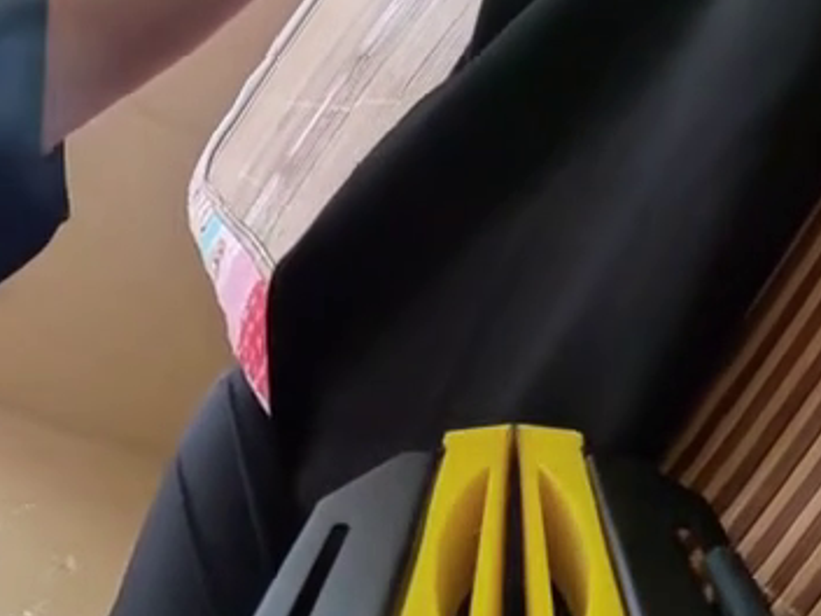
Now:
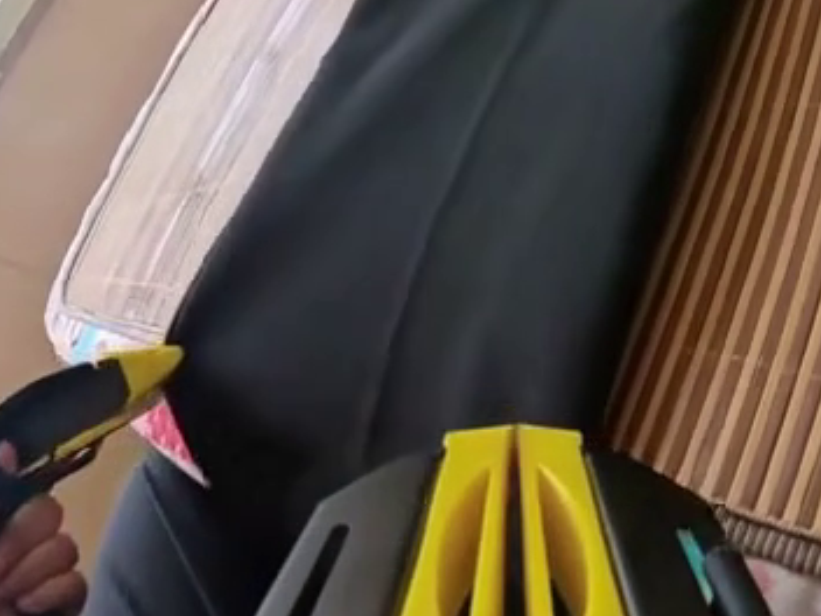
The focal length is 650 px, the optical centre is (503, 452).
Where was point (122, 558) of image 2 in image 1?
[191, 458]
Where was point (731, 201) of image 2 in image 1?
[814, 341]
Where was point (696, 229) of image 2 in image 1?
[763, 363]
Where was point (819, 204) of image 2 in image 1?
out of view
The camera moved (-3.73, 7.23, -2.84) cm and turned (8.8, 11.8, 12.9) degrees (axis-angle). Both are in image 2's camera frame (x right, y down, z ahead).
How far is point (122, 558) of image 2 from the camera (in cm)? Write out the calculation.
In image 1: (191, 458)
Lens distortion: too large to triangulate
Depth by eye ~ 46.2 cm
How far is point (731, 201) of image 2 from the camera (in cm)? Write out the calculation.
In image 1: (814, 341)
Lens distortion: too large to triangulate
Depth by eye ~ 21.9 cm
